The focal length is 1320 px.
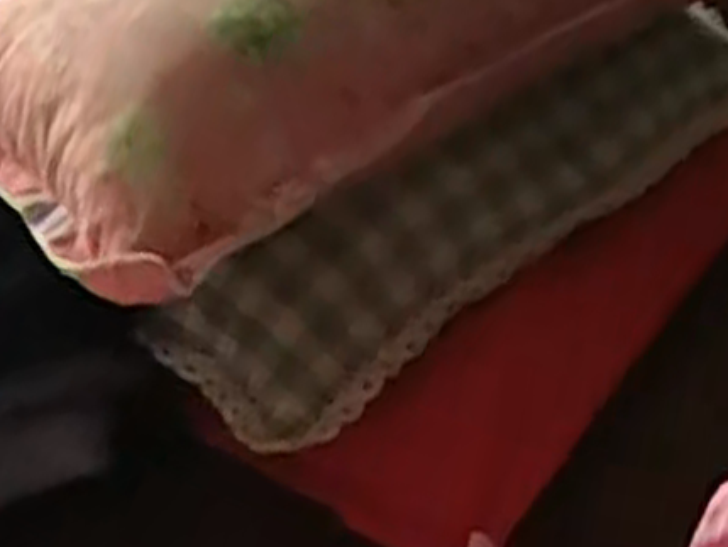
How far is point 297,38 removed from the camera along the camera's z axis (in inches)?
27.33

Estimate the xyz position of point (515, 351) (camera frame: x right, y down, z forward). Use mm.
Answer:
(99, 51, 868)

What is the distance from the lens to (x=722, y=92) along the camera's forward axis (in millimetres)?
968

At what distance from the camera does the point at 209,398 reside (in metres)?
0.812

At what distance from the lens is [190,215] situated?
0.653 metres

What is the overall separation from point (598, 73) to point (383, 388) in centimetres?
25.0

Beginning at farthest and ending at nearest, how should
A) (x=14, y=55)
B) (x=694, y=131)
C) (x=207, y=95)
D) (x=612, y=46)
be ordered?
(x=694, y=131) > (x=612, y=46) > (x=14, y=55) > (x=207, y=95)

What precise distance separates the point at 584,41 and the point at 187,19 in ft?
0.823

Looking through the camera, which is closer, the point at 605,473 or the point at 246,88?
the point at 246,88

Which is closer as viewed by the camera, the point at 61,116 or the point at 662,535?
the point at 61,116

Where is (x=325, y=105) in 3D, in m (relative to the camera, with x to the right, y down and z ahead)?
(-0.020, -0.086, 0.676)

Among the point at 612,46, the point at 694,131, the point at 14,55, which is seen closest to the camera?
the point at 14,55

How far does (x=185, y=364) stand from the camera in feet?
2.682

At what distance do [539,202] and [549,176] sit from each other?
2.5 cm

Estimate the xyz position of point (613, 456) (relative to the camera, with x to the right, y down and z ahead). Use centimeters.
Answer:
(16.0, 11.7, 86.0)

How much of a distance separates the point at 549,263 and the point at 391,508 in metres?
0.187

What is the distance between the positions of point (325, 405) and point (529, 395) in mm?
182

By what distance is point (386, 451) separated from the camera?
790mm

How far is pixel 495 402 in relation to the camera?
2.846 feet

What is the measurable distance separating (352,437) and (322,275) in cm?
9.5

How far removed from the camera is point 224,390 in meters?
0.792

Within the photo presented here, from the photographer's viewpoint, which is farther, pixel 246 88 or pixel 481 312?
pixel 481 312

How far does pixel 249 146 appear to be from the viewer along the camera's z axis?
0.656 metres
